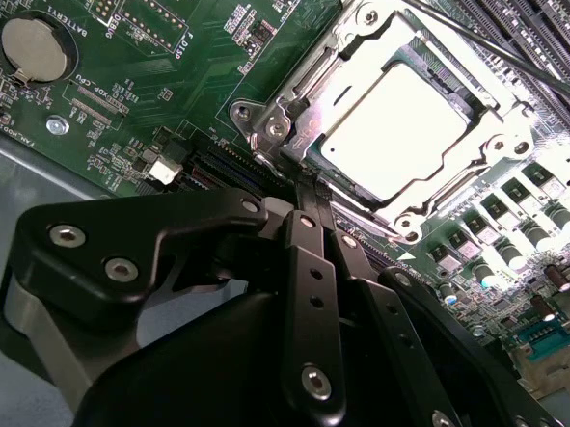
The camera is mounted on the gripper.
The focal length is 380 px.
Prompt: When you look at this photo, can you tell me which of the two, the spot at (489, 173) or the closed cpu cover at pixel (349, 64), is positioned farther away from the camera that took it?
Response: the spot at (489, 173)

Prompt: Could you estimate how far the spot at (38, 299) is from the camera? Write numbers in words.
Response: sixty-nine millimetres

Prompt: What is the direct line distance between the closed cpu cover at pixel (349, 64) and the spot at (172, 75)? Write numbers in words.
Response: sixty millimetres

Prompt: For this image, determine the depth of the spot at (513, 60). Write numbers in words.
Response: one hundred twenty-seven millimetres

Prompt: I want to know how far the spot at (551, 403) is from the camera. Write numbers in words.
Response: one hundred ninety-eight millimetres

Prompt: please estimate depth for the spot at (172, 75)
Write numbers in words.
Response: one hundred thirty-one millimetres

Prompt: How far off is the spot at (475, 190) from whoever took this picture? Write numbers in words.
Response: one hundred sixty-one millimetres

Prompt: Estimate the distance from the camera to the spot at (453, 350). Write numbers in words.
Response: ninety-seven millimetres

